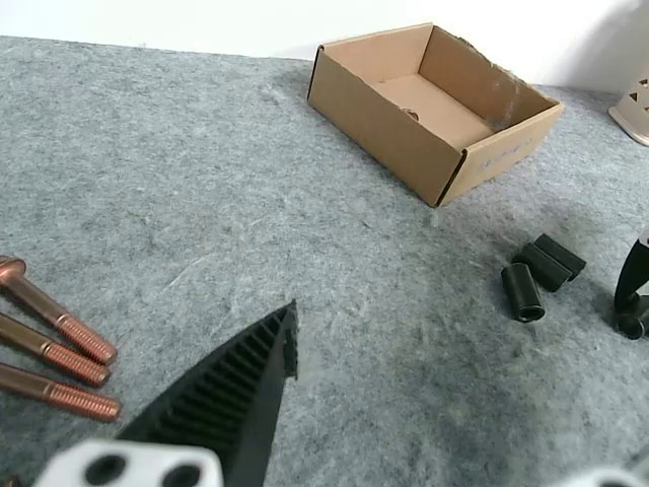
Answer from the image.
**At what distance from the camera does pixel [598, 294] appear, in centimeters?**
About 31.8 cm.

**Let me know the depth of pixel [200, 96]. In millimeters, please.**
It's about 372 mm away.

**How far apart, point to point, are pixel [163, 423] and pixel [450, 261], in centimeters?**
approx 25.2 cm

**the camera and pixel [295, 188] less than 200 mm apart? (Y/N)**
N

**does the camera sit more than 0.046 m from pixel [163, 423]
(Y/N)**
Y

